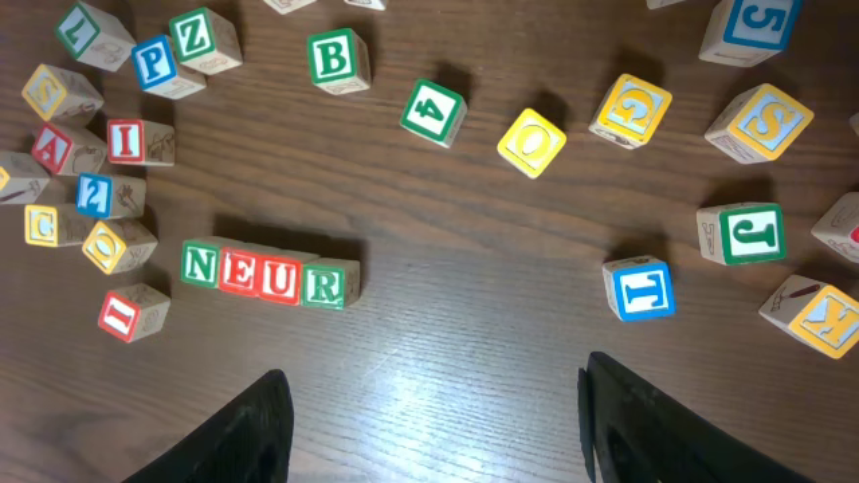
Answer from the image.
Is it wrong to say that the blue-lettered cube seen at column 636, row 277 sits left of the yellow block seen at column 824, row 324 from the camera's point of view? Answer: No.
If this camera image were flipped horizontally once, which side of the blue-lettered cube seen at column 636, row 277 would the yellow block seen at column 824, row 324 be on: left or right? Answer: Left.
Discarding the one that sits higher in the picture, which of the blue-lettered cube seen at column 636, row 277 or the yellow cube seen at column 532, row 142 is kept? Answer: The blue-lettered cube.
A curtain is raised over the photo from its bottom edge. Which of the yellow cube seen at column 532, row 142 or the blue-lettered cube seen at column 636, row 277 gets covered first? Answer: The blue-lettered cube.
